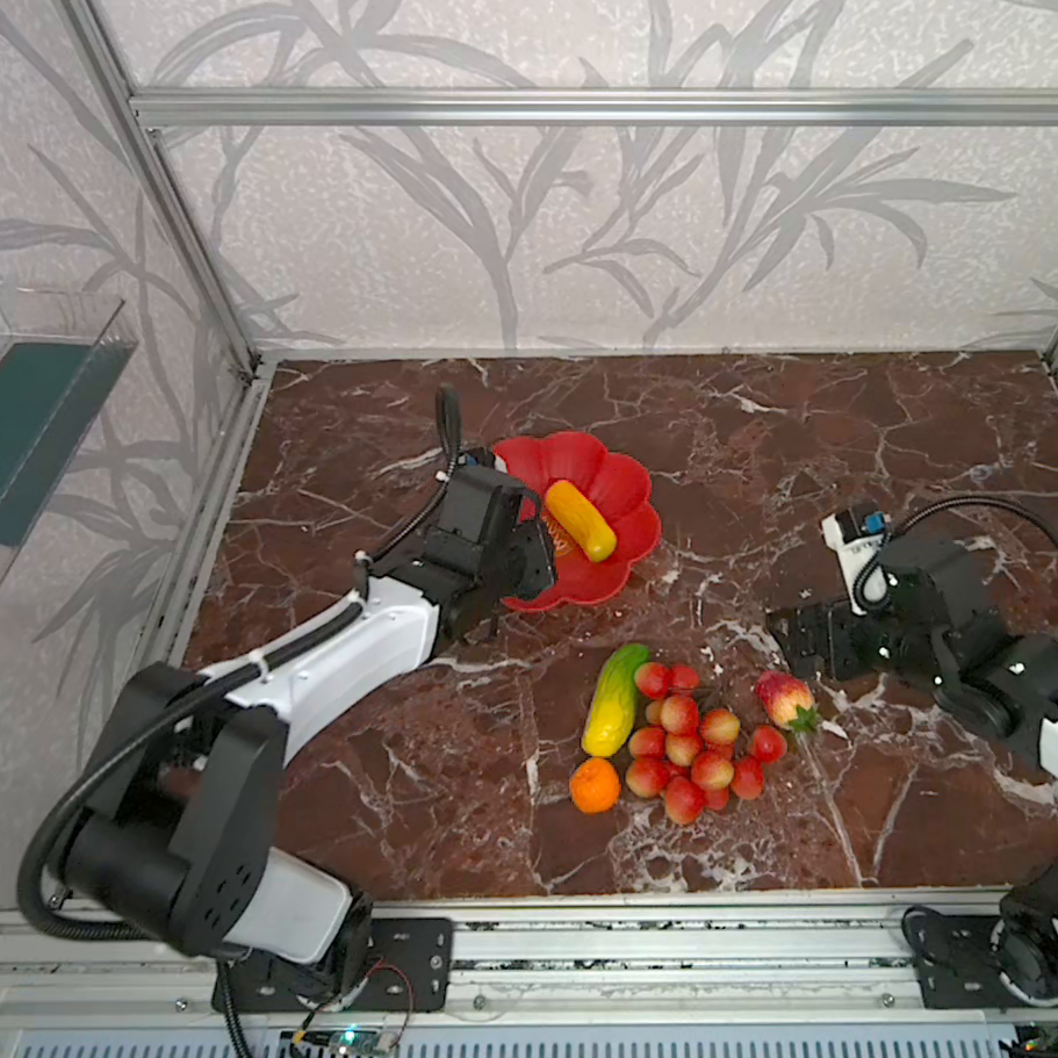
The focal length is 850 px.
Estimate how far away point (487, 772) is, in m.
0.864
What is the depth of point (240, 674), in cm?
49.1
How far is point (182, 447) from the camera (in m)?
1.136
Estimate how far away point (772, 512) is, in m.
1.072
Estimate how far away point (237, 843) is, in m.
0.446
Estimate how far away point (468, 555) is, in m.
0.701
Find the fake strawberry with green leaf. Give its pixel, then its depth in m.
(787, 700), 0.866 m
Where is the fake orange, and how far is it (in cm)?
(594, 785), 81.6 cm
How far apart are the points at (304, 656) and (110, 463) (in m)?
0.602
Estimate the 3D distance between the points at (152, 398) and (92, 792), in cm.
74.4
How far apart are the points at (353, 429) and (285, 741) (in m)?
0.736
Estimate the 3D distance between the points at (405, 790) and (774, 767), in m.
0.371
